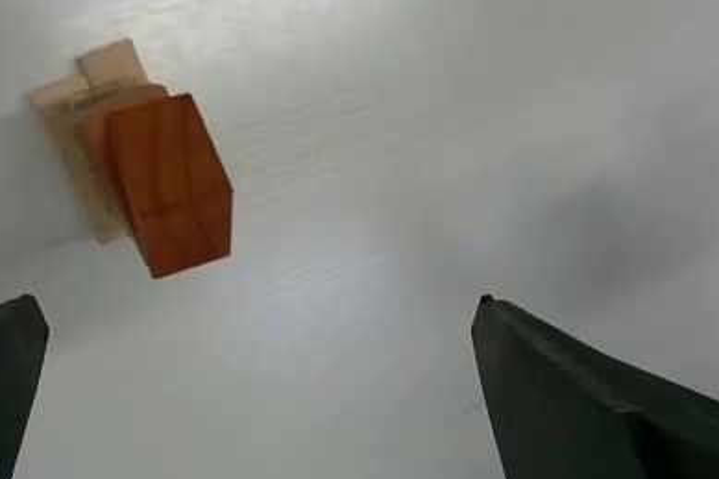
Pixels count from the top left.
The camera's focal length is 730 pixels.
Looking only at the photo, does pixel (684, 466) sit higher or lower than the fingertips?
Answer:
Pixel (684, 466) is lower in the photo.
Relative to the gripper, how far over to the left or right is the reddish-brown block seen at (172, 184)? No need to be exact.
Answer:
I'd say 3 cm left.
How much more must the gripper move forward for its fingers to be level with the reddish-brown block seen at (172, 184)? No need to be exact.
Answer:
I'd say 9 cm.
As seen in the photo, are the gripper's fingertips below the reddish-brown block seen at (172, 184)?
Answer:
Yes.
